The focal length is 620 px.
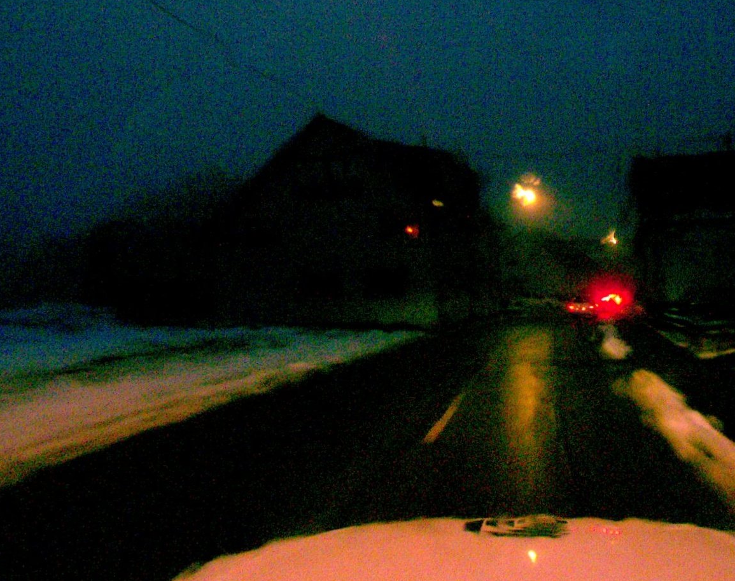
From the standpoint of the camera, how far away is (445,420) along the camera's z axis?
7.28 metres

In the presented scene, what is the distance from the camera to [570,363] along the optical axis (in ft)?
40.8

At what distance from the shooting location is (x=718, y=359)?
1061 centimetres

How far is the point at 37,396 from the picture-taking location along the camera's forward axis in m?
8.41

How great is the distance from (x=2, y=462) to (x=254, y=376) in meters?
4.91

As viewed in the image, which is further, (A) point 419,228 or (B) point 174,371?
(A) point 419,228

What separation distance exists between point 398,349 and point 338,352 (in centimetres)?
248

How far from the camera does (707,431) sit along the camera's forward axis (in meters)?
5.73

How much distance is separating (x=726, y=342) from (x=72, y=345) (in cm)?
1304

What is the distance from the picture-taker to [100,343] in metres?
12.8

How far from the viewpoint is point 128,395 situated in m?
8.85

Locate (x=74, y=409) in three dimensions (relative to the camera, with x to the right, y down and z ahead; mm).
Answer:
(-3074, 1298, 7823)

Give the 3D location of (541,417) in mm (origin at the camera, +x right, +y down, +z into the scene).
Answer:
(2170, 1520, 7229)

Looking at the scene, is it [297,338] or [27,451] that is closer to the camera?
[27,451]

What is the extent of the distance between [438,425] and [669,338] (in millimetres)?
11625

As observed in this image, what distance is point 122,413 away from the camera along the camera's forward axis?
7842 millimetres

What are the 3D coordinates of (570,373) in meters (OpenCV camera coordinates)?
(3.78, 1.51, 10.75)

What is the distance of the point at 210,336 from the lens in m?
15.9

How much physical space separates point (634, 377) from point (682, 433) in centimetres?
280

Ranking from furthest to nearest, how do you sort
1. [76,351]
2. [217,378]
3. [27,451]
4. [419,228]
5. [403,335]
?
[419,228] > [403,335] > [76,351] > [217,378] > [27,451]

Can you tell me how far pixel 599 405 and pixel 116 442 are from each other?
18.1 feet

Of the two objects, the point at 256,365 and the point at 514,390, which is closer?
the point at 514,390

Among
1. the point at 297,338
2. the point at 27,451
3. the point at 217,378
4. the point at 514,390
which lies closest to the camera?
the point at 27,451
